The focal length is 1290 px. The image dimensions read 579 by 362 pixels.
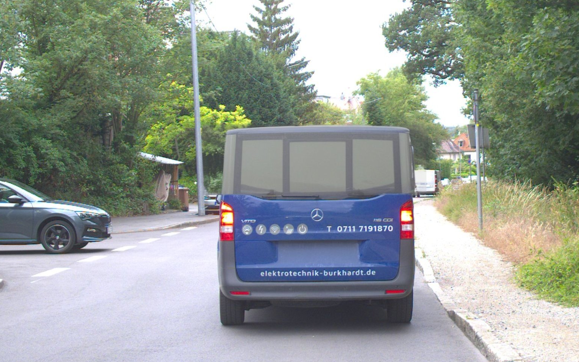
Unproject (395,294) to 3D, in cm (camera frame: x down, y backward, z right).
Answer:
(101, -1148, 94)

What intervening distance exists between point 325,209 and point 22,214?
13.7m

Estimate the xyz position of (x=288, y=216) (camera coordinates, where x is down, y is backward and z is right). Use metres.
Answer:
(0.31, -11.62, -0.01)

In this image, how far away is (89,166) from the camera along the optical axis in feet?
125

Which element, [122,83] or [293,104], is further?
[293,104]

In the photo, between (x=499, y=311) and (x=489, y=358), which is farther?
(x=499, y=311)

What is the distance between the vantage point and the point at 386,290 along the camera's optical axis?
11.6 meters

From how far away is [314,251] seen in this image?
38.6 feet

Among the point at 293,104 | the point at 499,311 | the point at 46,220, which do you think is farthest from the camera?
the point at 293,104

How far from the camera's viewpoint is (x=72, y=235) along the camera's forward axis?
79.6ft

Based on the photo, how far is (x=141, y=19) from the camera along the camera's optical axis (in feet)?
128

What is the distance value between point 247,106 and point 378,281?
5586cm

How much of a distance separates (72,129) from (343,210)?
29319mm

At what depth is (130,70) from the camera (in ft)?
126

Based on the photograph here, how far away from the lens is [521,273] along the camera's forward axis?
59.7 feet

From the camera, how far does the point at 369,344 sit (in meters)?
11.3

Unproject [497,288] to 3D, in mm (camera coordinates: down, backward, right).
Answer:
(1349, -16254, 2626)

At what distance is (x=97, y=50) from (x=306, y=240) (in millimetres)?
25676

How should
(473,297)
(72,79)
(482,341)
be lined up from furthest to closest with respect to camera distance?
(72,79)
(473,297)
(482,341)

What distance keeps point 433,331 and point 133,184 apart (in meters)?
30.4

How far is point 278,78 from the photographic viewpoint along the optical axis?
6755 centimetres

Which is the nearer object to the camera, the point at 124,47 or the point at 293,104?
the point at 124,47

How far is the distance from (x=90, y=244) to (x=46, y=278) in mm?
5795
